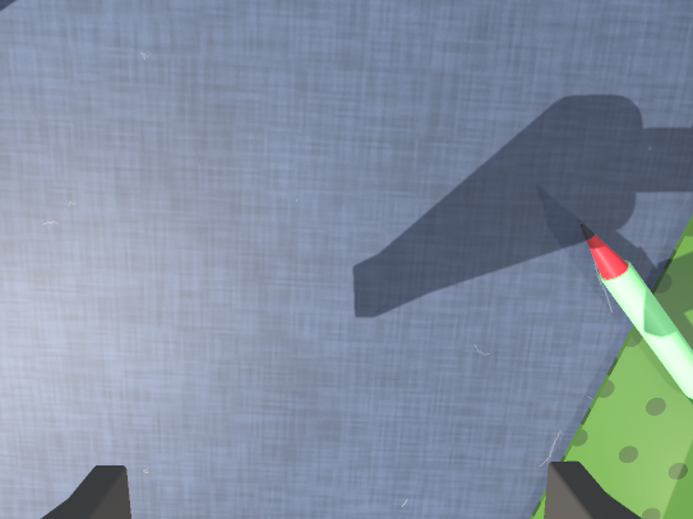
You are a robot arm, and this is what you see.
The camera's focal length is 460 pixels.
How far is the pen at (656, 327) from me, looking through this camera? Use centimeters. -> 15.6 centimeters
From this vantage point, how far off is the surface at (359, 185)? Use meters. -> 0.155 meters
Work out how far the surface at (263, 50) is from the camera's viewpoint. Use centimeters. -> 14.4 centimeters
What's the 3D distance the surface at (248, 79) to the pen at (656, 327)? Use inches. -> 6.2 inches
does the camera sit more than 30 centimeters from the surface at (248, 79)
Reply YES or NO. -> NO
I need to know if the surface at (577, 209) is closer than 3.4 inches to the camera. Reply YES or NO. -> NO
